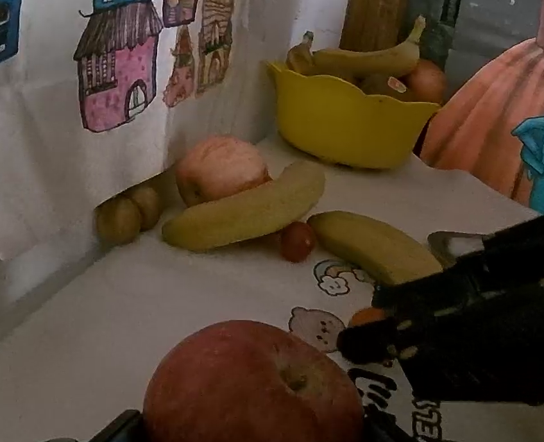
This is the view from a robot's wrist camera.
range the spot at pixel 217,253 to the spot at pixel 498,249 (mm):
176
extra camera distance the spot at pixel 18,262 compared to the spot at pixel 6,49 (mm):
45
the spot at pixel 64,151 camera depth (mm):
223
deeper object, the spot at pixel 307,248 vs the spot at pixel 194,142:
spot at pixel 194,142
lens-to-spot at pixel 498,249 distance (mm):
215
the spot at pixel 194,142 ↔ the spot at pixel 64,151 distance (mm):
172
